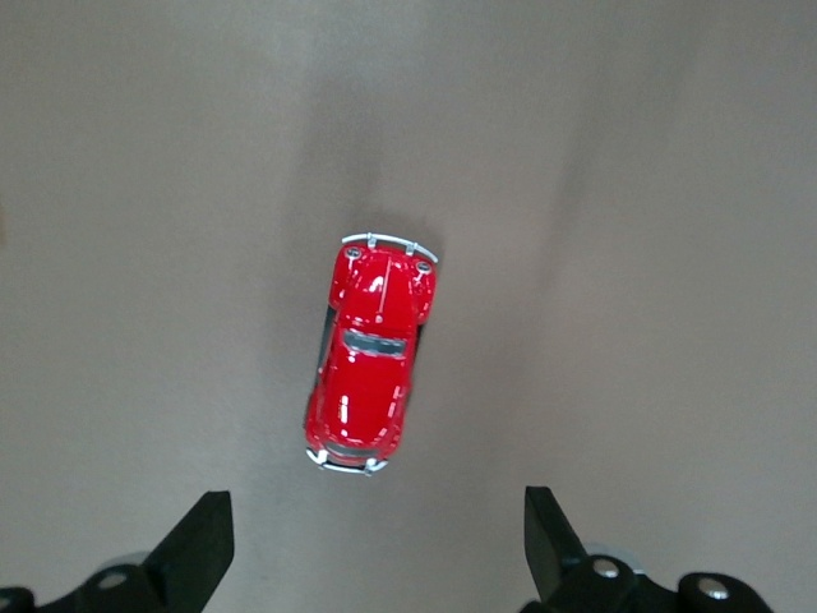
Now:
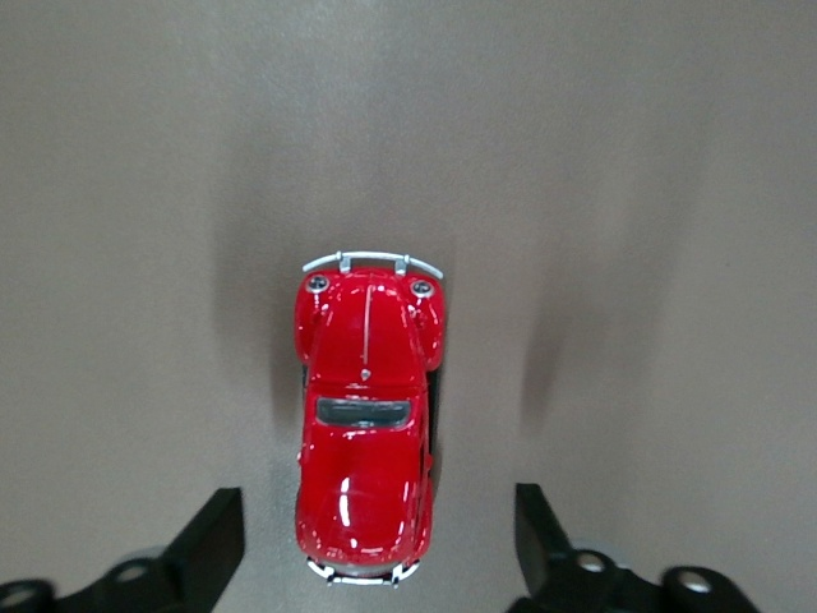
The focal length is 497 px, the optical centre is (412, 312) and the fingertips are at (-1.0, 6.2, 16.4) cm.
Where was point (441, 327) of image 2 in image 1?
[431, 296]
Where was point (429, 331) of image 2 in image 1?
[423, 297]
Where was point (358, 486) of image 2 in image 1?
[360, 394]
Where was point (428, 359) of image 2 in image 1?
[419, 316]
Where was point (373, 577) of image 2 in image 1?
[352, 467]
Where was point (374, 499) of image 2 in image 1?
[372, 404]
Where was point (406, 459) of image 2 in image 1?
[396, 381]
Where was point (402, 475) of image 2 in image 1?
[391, 392]
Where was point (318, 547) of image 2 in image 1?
[325, 431]
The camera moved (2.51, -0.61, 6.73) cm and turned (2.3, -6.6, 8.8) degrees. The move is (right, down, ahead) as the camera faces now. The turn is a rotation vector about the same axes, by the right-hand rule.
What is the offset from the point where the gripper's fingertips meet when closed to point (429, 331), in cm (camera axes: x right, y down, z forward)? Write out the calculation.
Same point in image 1: (423, 297)
Lens distortion: small
With the camera's turn undone = (423, 297) rotated by (-2.3, 6.6, -8.8) degrees = (480, 311)
Parallax in x = 480 − 429 = 51 px
Pixels from centre = 480 − 412 = 68 px
Depth = (focal length × move right − pixels from centre × move ahead) ÷ parallax = (497 × 2.51 − 68 × 6.73) ÷ 51 = (1247.47 − 457.64) ÷ 51 = 789.83 ÷ 51 = 15.5 cm
Right of the camera = (x − centre x) × depth ÷ focal length = (429 − 412) × 15.5 ÷ 497 = 0.5 cm
Down from the camera = (y − centre y) × depth ÷ focal length = (331 − 312) × 15.5 ÷ 497 = 0.6 cm
From the fingertips = (right, down, depth) − fingertips = (0.5, 0.6, 15.5) − (-1.0, 6.2, 16.4) = (1.5, -5.6, -0.9) cm
Is that point where the fingertips would close? no
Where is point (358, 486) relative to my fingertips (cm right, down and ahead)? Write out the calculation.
Same point in image 1: (360, 394)
Lens distortion: small
With the camera's turn undone = (360, 394) rotated by (-2.3, 6.6, -8.8) degrees = (432, 417)
Parallax in x = 432 − 358 = 74 px
Pixels from centre = 432 − 412 = 20 px
Depth = (focal length × move right − pixels from centre × move ahead) ÷ parallax = (497 × 2.51 − 20 × 6.73) ÷ 74 = (1247.47 − 134.6) ÷ 74 = 1112.87 ÷ 74 = 15.0 cm
Right of the camera = (x − centre x) × depth ÷ focal length = (358 − 412) × 15.0 ÷ 497 = -1.6 cm
Down from the camera = (y − centre y) × depth ÷ focal length = (486 − 312) × 15.0 ÷ 497 = 5.3 cm
From the fingertips = (right, down, depth) − fingertips = (-1.6, 5.3, 15.0) − (-1.0, 6.2, 16.4) = (-0.6, -0.9, -1.4) cm
Is that point where the fingertips would close? maybe
